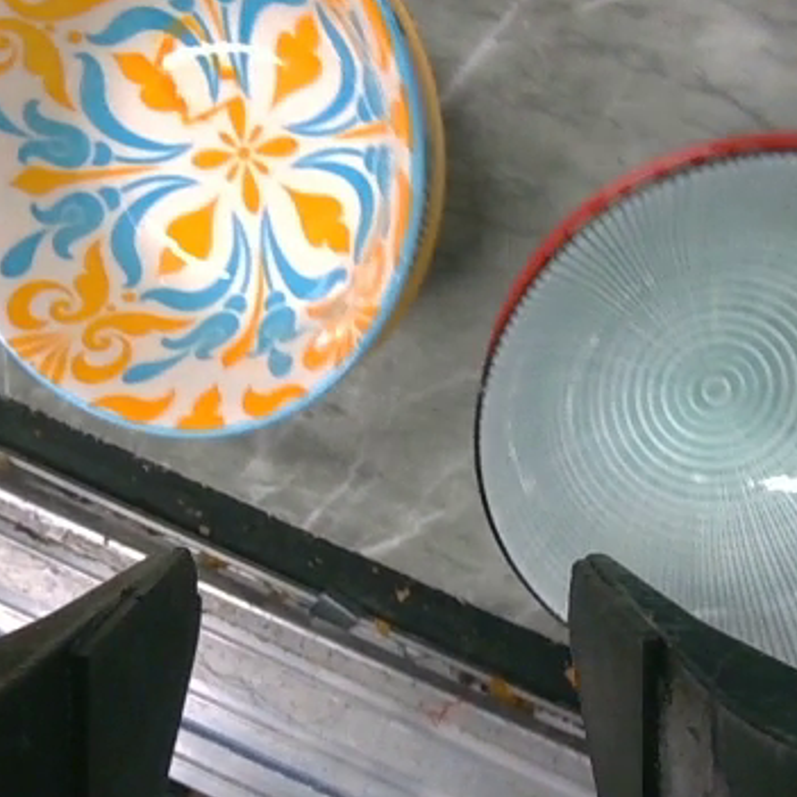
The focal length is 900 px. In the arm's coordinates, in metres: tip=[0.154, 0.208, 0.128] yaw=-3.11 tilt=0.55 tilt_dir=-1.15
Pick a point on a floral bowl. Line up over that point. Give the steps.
Floral bowl: pixel (175, 123)
Going straight down, the gripper lands at: (500, 369)
Gap right in the picture ≈ -0.084 m
Gap up in the picture ≈ 0.067 m
Picture right, in the arm's axes = (cos(yaw), sin(yaw)) = (cos(-3.11), sin(-3.11)) = (-1.000, -0.032)
Picture up, in the arm's axes = (-sin(yaw), cos(yaw)) = (0.032, -1.000)
Move = gap right × picture right + gap up × picture up = -0.084 × (-1.000, -0.032) + 0.067 × (0.032, -1.000) = (0.086, -0.064) m
New position = tip + move = (0.154, 0.208) + (0.086, -0.064) = (0.240, 0.144) m
Length of the move = √(0.086² + (-0.064)²) = 0.107 m
Lined up to begin with (within 0.02 m)? 0.107 ≥ 0.02, so no
